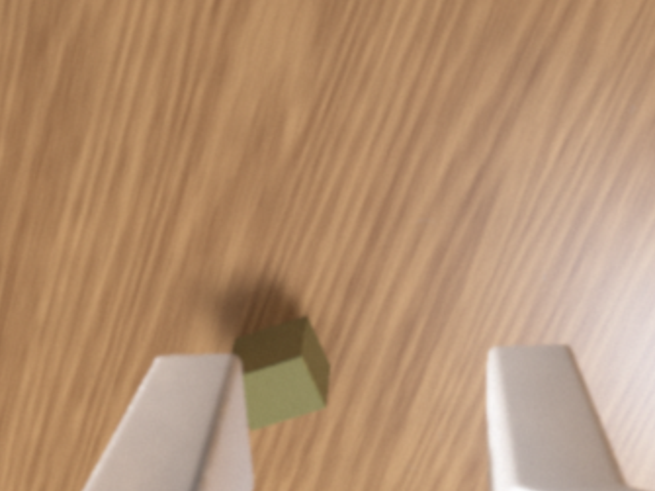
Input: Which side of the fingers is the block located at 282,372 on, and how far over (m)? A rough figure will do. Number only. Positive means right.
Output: -0.04
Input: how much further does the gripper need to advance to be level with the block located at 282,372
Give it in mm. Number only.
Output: 195
